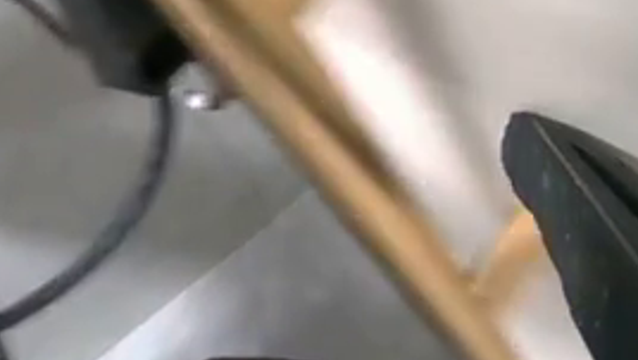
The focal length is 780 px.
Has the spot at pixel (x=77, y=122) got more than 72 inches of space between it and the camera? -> no
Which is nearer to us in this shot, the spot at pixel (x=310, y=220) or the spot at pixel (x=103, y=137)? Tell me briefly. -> The spot at pixel (x=103, y=137) sits closer.
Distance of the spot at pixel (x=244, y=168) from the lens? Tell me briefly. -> Its depth is about 35.1 inches.
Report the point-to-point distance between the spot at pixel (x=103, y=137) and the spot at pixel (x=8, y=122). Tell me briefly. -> 3.9 inches
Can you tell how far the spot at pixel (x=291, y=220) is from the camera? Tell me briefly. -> I'd say 38.2 inches.
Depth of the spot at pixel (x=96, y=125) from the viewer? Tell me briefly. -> Roughly 30.3 inches from the viewpoint.
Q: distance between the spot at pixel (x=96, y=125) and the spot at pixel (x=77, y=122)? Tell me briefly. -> 0.8 inches
